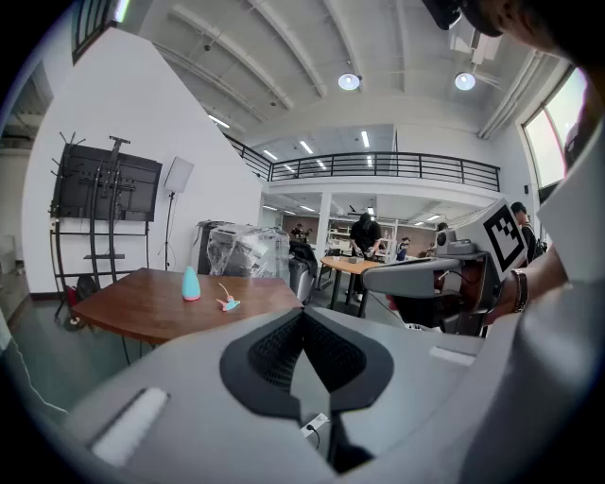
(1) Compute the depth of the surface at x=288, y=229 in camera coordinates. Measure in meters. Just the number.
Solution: 6.276
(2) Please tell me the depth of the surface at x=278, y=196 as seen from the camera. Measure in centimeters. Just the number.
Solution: 527.2
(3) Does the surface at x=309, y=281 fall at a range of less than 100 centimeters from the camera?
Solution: No
